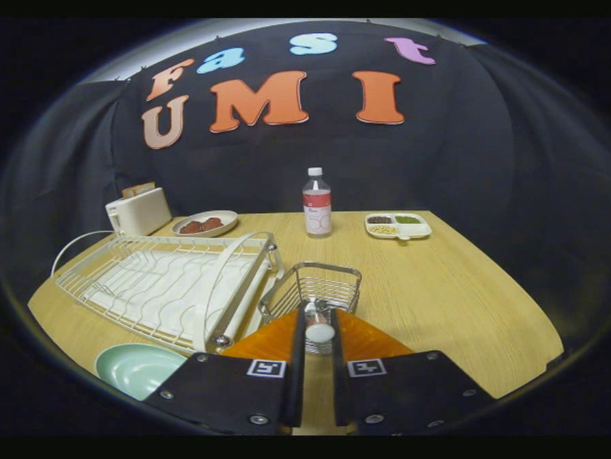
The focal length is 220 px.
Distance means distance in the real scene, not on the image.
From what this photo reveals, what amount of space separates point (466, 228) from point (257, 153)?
0.891 metres

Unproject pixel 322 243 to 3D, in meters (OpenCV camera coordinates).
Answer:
(0.036, 0.035, 0.472)

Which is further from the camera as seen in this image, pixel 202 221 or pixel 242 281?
pixel 202 221

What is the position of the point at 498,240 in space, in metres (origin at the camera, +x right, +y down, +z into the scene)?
(0.837, 0.046, 0.697)

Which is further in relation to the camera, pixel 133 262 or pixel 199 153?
pixel 199 153

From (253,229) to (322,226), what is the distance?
20.4 cm

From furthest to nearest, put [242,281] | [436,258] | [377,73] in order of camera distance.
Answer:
[377,73] → [436,258] → [242,281]

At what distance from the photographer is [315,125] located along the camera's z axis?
2.386 feet

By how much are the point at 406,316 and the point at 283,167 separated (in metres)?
0.719

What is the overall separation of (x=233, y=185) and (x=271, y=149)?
0.231 metres

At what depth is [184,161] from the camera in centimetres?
86.6

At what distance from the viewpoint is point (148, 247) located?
1.657ft

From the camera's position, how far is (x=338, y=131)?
724mm

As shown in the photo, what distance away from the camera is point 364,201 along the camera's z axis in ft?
2.617

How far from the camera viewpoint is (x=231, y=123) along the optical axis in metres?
0.770

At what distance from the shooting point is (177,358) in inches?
6.69

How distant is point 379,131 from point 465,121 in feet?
1.242

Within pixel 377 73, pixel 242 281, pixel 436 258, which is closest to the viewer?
pixel 242 281

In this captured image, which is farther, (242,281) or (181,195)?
(181,195)

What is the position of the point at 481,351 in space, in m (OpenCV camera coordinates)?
(0.208, 0.164, 0.160)

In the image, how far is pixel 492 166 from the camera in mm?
614

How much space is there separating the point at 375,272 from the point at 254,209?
0.640 m

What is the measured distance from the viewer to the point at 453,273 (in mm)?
321
